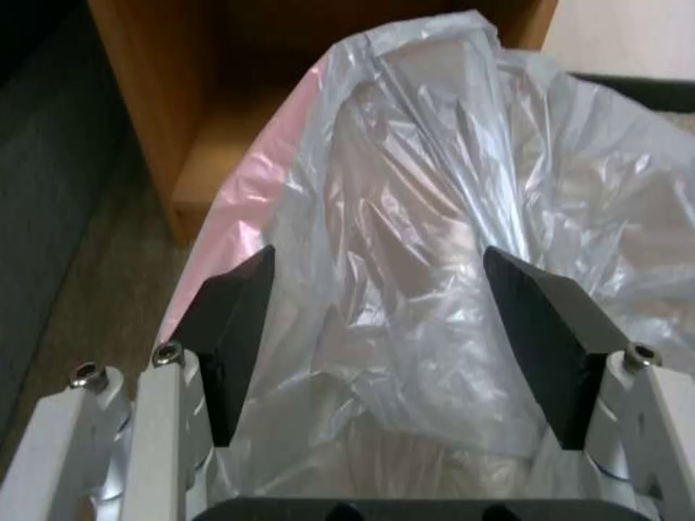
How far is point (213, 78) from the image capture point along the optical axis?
0.534 meters

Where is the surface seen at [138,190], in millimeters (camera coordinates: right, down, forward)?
(-302, -75, 506)

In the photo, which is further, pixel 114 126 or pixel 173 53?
pixel 114 126

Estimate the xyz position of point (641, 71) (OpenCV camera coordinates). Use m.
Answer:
(0.549, -0.263, 0.652)

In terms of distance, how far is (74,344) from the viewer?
0.402m

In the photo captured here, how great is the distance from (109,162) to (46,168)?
0.119 m

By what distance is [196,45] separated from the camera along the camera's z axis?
1.560 ft

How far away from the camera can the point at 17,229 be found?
36.1 cm

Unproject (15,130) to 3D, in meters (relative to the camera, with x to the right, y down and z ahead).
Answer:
(-0.340, -0.099, 0.357)

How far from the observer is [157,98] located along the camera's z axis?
15.37 inches

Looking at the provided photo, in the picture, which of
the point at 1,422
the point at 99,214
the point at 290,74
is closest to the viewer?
the point at 1,422

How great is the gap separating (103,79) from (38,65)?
10.9cm

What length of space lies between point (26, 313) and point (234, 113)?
0.997 ft

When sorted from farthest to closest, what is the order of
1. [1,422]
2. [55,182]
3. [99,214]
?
1. [99,214]
2. [55,182]
3. [1,422]

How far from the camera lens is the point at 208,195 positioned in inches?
17.25

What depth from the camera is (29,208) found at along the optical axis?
14.74 inches

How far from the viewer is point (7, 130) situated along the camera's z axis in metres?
0.347

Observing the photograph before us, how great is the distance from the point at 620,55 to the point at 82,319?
90.5 cm

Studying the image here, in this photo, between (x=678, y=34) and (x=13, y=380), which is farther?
(x=678, y=34)

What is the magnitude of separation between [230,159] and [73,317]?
23.4cm

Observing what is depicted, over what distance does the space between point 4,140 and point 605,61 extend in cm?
88.5

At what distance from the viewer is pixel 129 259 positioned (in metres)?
0.457

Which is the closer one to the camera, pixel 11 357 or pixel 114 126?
pixel 11 357
